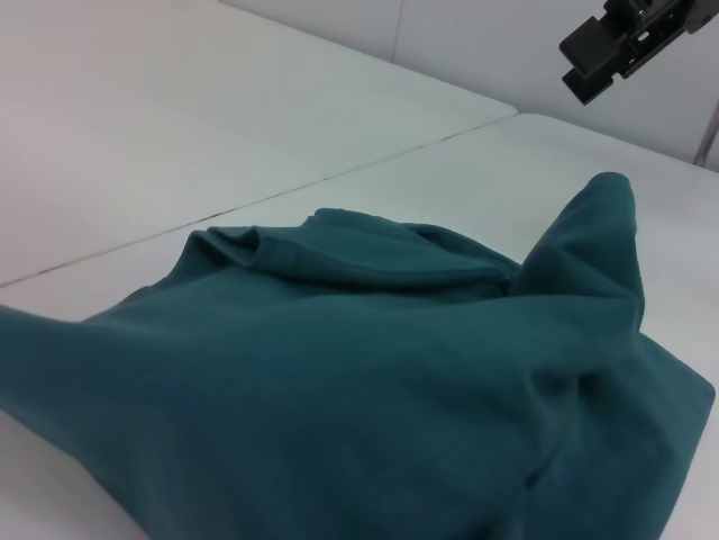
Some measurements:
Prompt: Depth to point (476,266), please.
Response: 12.8in

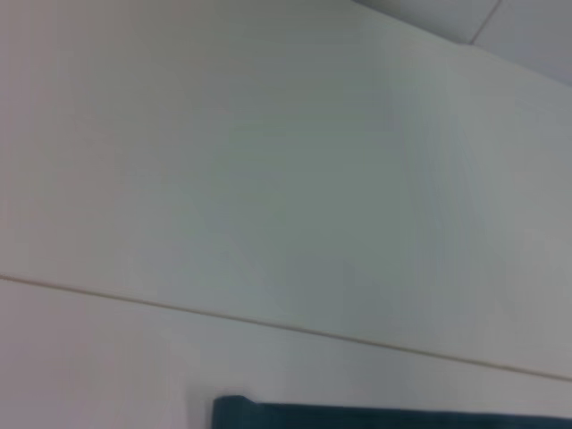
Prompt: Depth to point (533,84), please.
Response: 33.5in

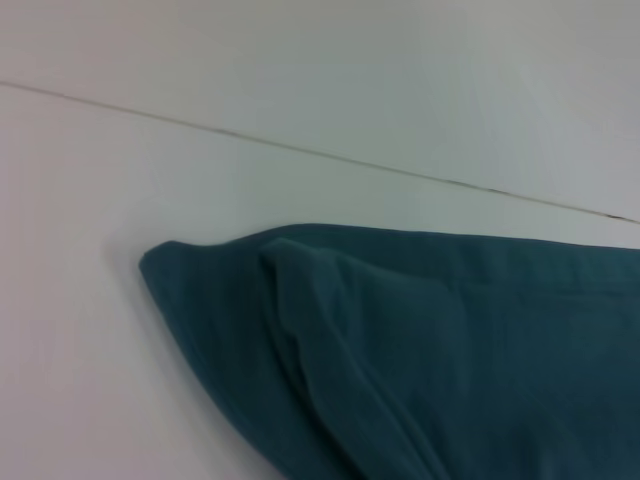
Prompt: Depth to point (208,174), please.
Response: 11.0in

